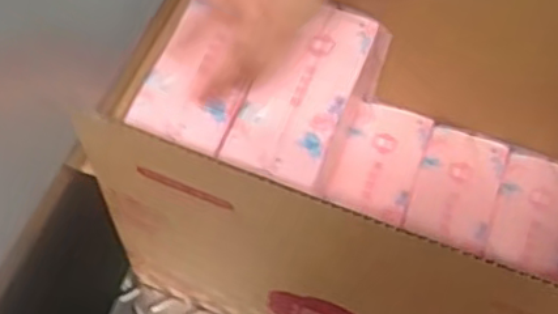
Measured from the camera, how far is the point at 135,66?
0.702 metres

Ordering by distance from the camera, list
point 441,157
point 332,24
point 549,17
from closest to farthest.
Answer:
point 549,17 → point 332,24 → point 441,157

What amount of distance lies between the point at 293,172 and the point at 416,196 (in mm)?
190

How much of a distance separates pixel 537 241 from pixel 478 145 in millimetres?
121

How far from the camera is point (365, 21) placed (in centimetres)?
74.2

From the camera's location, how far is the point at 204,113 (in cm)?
68.3

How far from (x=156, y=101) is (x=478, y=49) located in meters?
0.320

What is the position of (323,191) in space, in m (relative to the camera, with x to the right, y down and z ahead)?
(0.046, 0.036, 0.795)

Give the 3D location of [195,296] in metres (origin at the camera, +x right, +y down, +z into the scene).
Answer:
(-0.092, 0.153, 0.843)

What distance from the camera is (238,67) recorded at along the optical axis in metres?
0.586

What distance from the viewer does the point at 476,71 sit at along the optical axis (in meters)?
0.788

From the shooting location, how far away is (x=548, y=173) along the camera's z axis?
81.3 centimetres

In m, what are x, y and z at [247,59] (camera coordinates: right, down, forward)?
(-0.024, -0.074, 0.587)

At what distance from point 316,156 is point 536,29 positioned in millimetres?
231

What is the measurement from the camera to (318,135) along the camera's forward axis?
67.9 centimetres

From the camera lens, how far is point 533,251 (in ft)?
2.525

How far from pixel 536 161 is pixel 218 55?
0.404m

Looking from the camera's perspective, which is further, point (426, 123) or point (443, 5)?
point (426, 123)

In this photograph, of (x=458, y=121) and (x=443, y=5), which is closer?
(x=443, y=5)

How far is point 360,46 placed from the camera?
2.371ft

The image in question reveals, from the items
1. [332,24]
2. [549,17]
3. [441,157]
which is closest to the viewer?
[549,17]

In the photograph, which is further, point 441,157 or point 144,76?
point 441,157

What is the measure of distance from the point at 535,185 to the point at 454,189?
0.086m
